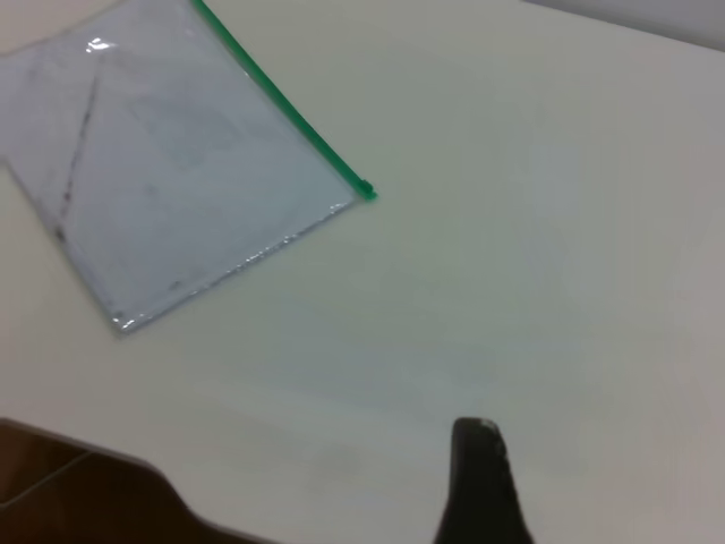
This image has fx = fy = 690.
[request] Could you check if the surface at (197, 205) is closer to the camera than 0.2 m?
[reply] No
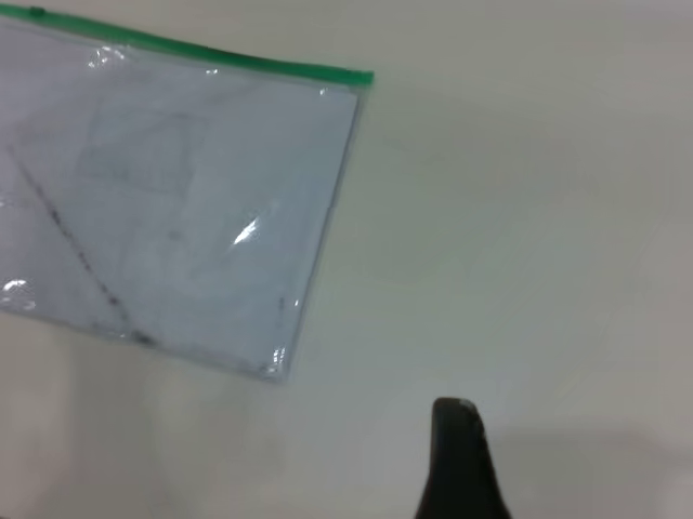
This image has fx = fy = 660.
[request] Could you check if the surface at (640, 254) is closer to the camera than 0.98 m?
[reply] Yes
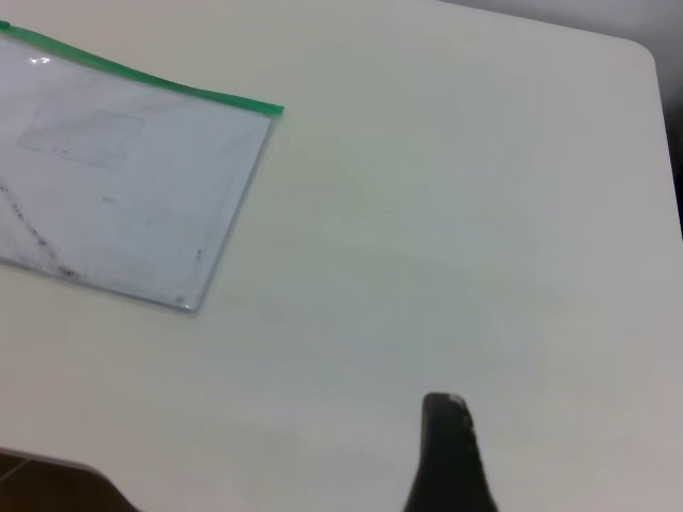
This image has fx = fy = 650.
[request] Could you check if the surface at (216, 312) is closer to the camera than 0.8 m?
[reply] Yes
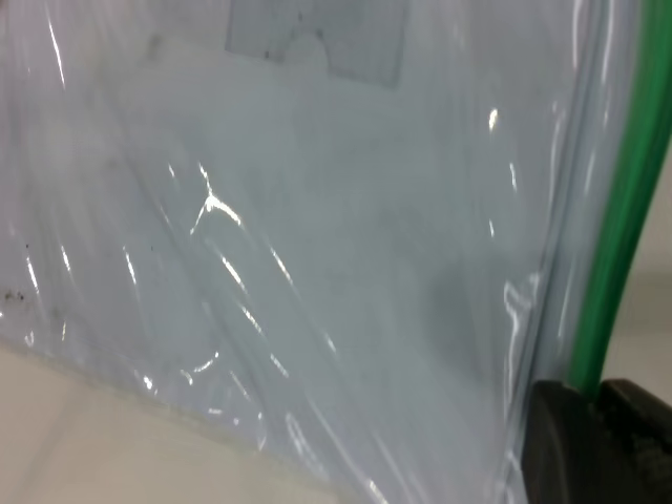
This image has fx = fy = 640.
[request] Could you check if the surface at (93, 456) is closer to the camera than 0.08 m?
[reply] No
